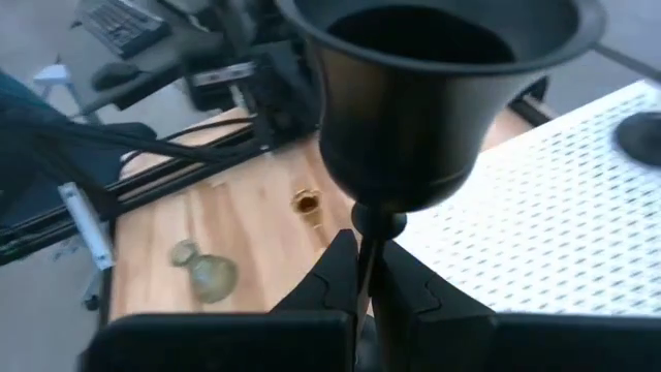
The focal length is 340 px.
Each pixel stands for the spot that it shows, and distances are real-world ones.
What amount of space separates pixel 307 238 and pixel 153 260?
0.856 feet

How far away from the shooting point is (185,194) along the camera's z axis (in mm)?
626

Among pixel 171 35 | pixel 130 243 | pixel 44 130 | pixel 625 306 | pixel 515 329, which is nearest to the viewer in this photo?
pixel 515 329

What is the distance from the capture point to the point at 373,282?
0.282ft

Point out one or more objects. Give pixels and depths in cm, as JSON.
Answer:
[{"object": "flared cup", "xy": [434, 83], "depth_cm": 5.1}]

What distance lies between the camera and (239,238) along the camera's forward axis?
0.538m

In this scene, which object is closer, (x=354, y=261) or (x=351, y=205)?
(x=354, y=261)

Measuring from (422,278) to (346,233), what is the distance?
3.5 centimetres

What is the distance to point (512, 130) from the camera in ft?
1.802

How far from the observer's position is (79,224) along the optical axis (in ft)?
1.834

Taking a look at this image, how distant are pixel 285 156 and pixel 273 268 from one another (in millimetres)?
223

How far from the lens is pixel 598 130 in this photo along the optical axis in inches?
12.85

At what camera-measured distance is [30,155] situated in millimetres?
493

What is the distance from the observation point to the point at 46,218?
0.643m

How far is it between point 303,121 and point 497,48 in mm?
583

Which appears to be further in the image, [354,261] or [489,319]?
[354,261]

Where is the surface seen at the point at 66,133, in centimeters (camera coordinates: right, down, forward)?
(-39.3, -8.1, 49.5)

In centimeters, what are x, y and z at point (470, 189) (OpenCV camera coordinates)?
(13.2, 0.1, 31.9)
